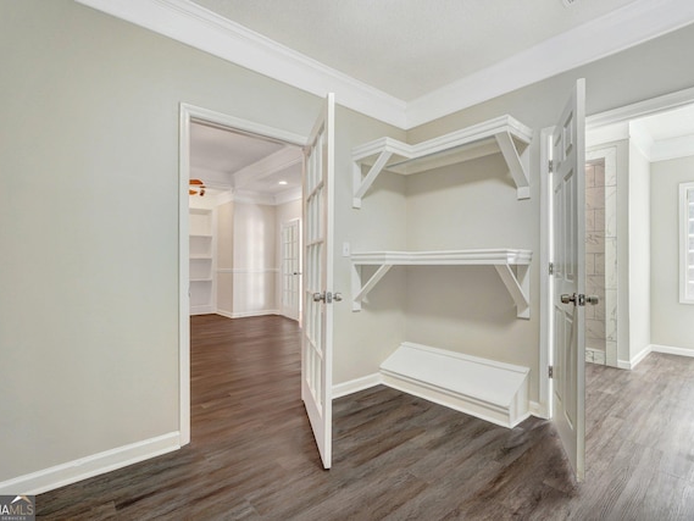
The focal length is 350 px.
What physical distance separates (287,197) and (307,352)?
5.20 metres

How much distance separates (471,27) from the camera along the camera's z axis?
2.24m

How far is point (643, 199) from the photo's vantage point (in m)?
4.02

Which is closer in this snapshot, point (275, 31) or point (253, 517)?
point (253, 517)

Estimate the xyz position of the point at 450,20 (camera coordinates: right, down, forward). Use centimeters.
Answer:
(64, -149, 218)

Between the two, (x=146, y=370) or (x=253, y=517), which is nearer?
(x=253, y=517)

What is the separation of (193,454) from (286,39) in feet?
8.74

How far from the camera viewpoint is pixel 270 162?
18.4 feet

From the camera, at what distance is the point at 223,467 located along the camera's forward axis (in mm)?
1847

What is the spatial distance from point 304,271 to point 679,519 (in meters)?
2.34

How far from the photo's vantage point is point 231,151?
208 inches

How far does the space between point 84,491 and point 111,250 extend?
1.16 m

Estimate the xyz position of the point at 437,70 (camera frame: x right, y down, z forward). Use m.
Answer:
(0.71, -1.49, 2.75)

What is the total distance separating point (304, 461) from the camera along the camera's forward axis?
189cm

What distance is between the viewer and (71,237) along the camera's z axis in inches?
68.7

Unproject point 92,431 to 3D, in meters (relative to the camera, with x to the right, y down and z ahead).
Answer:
(-1.30, 0.87, 1.79)

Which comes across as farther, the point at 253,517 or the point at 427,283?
the point at 427,283

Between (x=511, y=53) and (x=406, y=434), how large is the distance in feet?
8.90

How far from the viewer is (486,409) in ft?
7.81

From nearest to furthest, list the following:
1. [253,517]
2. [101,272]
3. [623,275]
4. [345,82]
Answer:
1. [253,517]
2. [101,272]
3. [345,82]
4. [623,275]

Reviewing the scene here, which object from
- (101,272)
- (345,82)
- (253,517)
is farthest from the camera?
(345,82)

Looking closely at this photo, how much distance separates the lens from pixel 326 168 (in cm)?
192

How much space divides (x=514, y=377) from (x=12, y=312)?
2.93m
